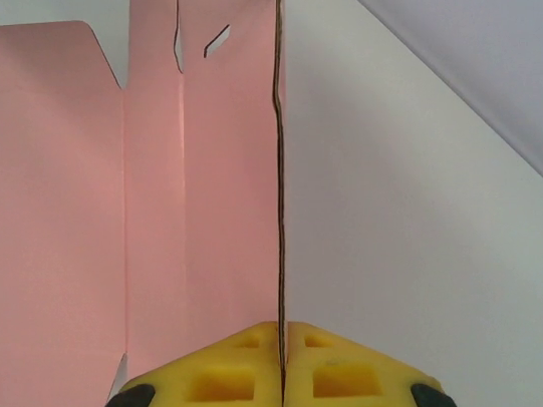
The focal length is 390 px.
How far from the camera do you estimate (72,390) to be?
8.68 inches

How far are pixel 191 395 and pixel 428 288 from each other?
31.3 cm

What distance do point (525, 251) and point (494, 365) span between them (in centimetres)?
12.9

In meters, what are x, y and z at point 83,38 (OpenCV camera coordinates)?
(-0.100, -0.088, 0.206)

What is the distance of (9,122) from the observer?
214mm

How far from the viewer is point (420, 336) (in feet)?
1.037

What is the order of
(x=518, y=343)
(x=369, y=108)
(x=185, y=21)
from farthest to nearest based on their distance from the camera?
1. (x=369, y=108)
2. (x=518, y=343)
3. (x=185, y=21)

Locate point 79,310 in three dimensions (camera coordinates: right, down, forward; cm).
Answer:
(-10.5, 5.9, 21.8)

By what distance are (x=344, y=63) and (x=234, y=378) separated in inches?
16.71

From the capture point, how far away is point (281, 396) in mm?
65

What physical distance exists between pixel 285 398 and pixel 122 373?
184 millimetres

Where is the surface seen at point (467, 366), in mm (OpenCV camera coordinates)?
(158, 131, 316)

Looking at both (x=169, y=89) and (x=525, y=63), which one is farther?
(x=525, y=63)

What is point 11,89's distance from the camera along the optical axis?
0.212 metres

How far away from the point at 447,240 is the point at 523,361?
0.117 meters

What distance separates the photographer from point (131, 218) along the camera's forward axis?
0.214 m

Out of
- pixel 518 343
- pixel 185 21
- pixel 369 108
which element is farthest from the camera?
pixel 369 108

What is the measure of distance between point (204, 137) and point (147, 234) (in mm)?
62

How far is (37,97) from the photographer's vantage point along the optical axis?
0.212m

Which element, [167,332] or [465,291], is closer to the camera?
[167,332]

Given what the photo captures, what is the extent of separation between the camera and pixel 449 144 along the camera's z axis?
42.6 centimetres

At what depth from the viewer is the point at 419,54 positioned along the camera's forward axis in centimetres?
49.9

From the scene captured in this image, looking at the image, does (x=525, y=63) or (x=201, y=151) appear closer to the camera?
(x=201, y=151)
